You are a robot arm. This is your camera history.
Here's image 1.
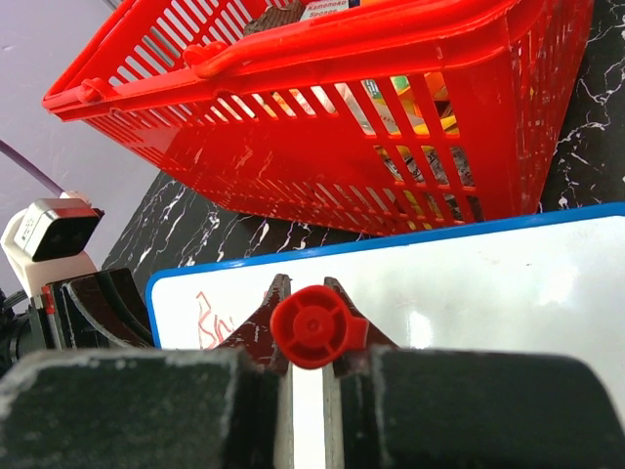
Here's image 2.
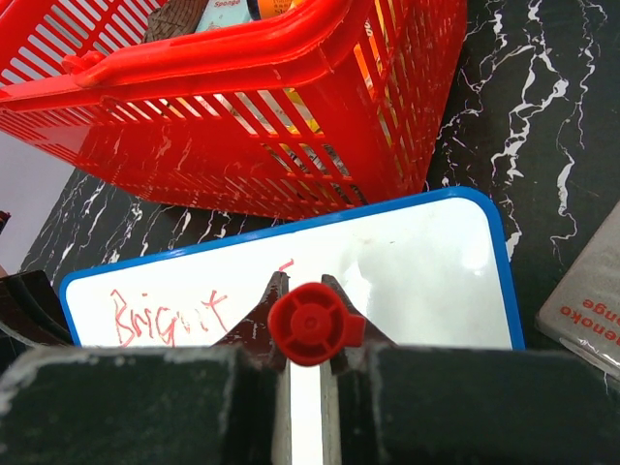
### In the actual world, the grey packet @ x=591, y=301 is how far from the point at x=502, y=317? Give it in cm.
9.8 cm.

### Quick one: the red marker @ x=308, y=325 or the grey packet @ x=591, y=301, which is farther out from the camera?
The grey packet.

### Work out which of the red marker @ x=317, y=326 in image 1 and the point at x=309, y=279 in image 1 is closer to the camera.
The red marker @ x=317, y=326 in image 1.

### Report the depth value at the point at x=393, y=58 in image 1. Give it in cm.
13.7 cm.

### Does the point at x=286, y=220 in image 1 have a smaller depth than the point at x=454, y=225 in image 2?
No.

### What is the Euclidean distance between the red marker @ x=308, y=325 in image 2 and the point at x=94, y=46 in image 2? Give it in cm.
52.6 cm.

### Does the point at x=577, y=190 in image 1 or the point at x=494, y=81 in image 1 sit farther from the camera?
The point at x=577, y=190 in image 1.

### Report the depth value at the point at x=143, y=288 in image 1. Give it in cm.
55.6 cm.

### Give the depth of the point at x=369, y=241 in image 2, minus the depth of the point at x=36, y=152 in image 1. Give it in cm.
-40.2 cm.

